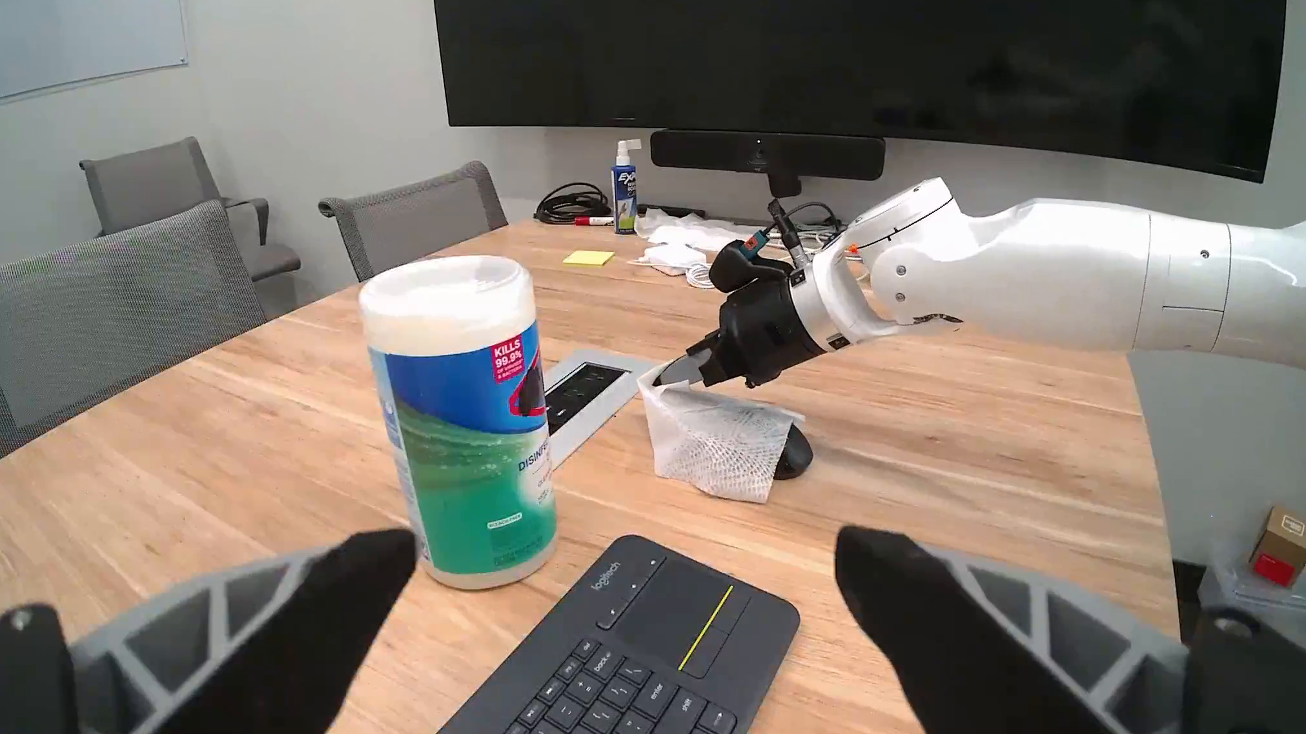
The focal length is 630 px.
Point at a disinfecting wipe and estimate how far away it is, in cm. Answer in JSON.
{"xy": [454, 320], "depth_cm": 34.6}
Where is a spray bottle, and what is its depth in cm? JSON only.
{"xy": [620, 169], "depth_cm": 127.0}
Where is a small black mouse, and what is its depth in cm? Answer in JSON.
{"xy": [798, 453], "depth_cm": 53.2}
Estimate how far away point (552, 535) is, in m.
0.458
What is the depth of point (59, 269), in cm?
79.3
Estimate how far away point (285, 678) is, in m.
0.074
